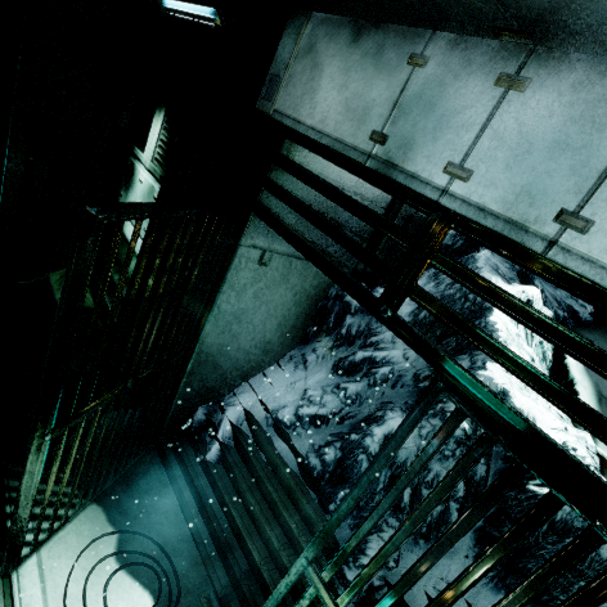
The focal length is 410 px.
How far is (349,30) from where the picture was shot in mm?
2520

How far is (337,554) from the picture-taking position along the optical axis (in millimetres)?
2292

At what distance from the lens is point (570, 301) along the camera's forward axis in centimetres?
484

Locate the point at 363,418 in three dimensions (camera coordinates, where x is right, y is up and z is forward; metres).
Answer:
(0.57, -1.14, 4.02)

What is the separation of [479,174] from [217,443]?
371 cm

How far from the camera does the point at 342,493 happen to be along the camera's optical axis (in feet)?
12.1

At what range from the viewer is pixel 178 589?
10.8 ft

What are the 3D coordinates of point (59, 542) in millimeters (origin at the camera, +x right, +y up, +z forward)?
(-2073, -2034, 3204)

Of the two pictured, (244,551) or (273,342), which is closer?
(244,551)

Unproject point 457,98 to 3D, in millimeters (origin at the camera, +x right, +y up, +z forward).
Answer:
(679, 909, 1984)

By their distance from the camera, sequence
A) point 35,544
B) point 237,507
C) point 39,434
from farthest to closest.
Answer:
point 237,507 > point 35,544 > point 39,434

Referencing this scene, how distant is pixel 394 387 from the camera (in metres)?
4.04

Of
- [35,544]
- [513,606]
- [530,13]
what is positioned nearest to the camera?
[530,13]

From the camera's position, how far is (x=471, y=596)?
3.12 m

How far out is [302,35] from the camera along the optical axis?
2.82m

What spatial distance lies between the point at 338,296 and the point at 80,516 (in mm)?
3384

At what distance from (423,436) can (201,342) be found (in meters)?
2.26

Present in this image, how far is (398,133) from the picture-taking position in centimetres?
219

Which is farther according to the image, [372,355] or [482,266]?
[372,355]

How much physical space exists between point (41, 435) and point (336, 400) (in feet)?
8.91

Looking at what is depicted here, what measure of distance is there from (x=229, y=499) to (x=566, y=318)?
4.10m

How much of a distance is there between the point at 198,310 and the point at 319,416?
64.4 inches

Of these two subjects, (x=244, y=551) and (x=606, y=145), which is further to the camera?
(x=244, y=551)
